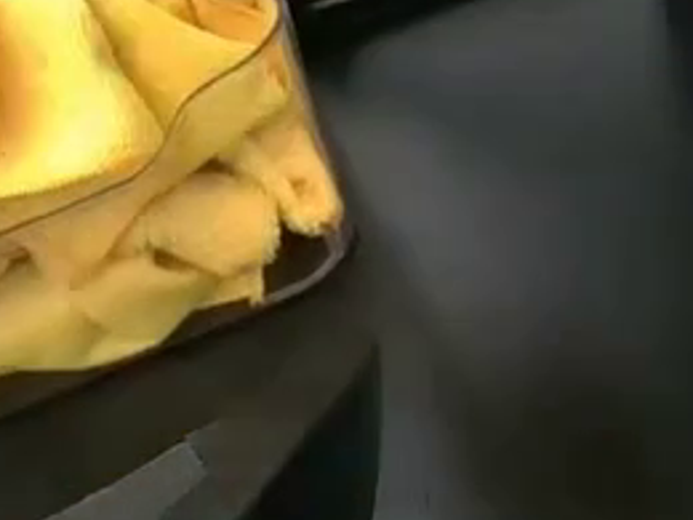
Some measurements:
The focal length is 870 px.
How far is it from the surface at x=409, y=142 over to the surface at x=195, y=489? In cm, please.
Just about 31.1 cm.

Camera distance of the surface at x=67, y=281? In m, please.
Depth: 0.301 m.

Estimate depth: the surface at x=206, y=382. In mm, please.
I'd estimate 325 mm.

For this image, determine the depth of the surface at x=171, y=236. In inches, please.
I'd say 11.8 in.

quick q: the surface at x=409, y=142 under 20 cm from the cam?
No

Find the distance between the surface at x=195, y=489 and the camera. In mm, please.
Its depth is about 70 mm.

